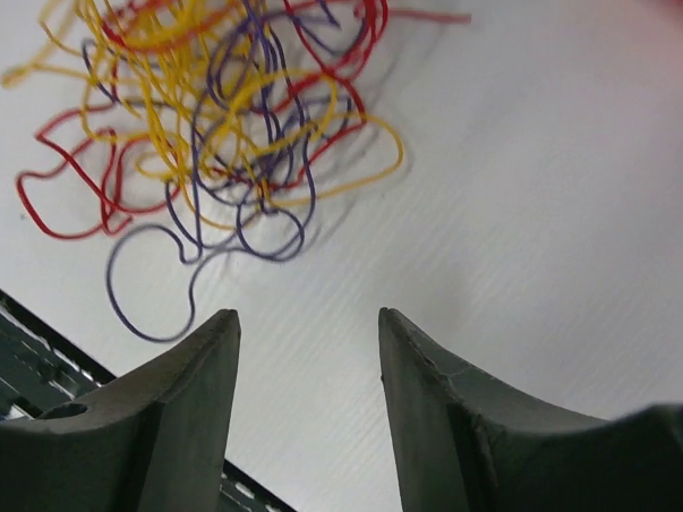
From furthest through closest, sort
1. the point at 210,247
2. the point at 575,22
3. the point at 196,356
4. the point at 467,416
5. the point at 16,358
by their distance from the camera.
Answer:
1. the point at 16,358
2. the point at 210,247
3. the point at 575,22
4. the point at 196,356
5. the point at 467,416

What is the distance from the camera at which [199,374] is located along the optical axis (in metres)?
0.094

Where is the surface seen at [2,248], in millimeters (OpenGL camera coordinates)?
(-191, 4, -263)

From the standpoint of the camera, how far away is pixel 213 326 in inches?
4.78

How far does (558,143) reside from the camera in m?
0.210

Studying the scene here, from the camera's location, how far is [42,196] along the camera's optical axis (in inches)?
10.00

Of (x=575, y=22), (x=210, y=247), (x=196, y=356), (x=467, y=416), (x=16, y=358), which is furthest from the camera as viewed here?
(x=16, y=358)

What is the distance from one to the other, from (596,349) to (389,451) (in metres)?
0.106

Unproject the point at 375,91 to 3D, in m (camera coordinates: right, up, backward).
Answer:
(0.015, 0.073, -0.219)

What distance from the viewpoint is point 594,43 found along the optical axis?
0.203m

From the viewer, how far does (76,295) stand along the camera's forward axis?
10.20 inches

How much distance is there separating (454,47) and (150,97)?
144 mm

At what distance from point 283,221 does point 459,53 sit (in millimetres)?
106

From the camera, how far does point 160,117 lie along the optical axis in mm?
235

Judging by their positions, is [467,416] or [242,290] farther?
[242,290]

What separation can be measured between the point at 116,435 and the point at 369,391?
0.634ft

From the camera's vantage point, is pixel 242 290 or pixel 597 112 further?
pixel 242 290

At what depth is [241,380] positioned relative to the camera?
0.250m

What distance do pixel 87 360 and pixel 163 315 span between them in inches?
2.24

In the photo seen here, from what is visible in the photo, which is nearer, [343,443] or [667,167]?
[667,167]

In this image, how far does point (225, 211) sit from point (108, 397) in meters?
0.166

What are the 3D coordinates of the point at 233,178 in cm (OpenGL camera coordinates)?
(-5.2, 3.7, -23.3)

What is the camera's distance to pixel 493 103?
0.695ft
